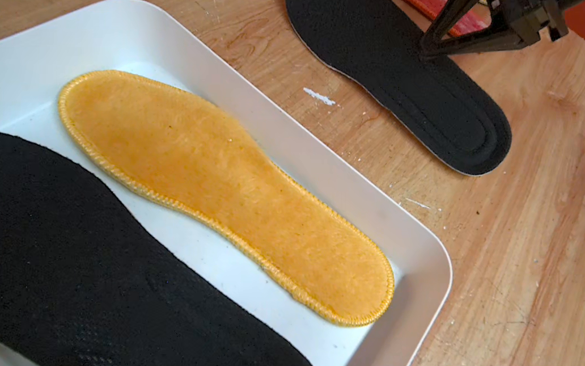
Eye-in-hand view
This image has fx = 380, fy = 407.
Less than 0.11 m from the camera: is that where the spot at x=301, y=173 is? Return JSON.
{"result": false}
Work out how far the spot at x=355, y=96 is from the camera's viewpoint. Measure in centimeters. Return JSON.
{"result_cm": 33.4}
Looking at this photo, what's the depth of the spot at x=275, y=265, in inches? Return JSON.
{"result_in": 8.9}
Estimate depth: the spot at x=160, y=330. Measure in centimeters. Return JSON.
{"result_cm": 18.8}
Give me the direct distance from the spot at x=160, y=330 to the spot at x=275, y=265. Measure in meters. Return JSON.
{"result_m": 0.068}
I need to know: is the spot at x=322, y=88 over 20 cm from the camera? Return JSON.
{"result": true}
